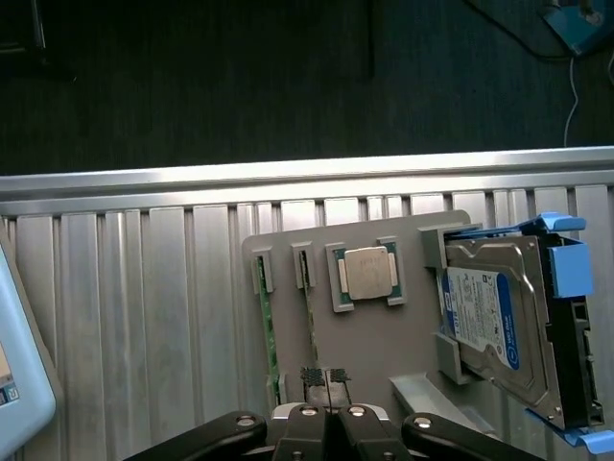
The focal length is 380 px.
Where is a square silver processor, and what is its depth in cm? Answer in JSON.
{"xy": [367, 264], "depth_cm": 32.5}
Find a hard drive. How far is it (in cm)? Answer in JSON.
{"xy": [521, 336], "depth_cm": 21.5}
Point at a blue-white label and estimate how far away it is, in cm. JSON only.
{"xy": [478, 314], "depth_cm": 26.4}
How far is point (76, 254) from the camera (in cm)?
34.1
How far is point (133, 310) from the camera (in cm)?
34.1
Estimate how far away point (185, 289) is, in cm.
34.3
